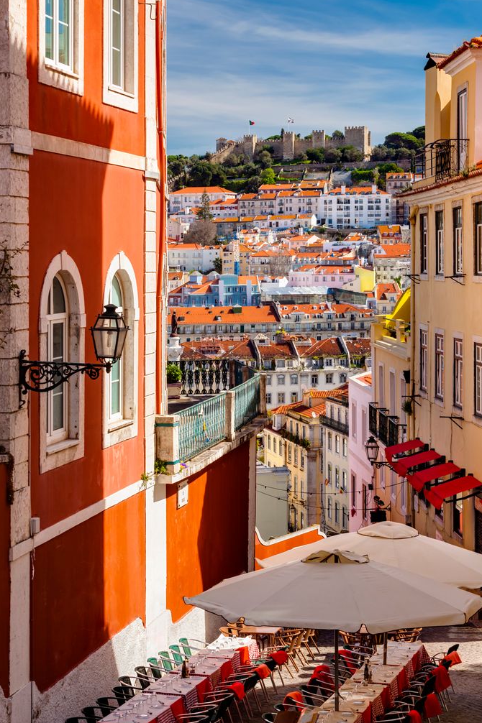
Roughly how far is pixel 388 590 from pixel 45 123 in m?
4.16

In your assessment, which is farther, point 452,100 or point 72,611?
point 452,100

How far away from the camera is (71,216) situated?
8531 millimetres

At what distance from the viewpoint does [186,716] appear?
8.42 m

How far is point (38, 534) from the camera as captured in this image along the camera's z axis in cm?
788

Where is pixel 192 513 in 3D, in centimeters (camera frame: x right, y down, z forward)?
(-52, 164, 1197)

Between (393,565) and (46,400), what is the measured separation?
10.0 ft

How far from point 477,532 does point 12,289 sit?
10.4 metres

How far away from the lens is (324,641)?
543 inches

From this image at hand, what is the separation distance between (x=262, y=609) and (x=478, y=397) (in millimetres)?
8737

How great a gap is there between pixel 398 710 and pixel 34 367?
4162mm

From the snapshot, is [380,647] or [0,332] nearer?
[0,332]

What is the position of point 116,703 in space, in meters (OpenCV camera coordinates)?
(-1.04, 2.85, 9.27)

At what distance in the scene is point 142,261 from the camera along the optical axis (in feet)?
33.9

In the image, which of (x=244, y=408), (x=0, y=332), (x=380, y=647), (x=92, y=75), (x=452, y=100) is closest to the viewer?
(x=0, y=332)

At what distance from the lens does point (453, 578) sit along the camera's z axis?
8.82m

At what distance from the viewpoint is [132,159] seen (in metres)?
9.91

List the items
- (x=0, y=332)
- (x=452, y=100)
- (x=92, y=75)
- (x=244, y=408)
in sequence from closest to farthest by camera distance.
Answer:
(x=0, y=332)
(x=92, y=75)
(x=244, y=408)
(x=452, y=100)

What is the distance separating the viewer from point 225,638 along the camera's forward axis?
1117 centimetres

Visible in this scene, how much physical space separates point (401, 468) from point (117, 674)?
29.0ft

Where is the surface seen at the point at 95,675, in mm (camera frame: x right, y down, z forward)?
(-1195, 2575, 9127)

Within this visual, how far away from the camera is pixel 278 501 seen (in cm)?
2725

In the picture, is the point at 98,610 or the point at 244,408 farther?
the point at 244,408
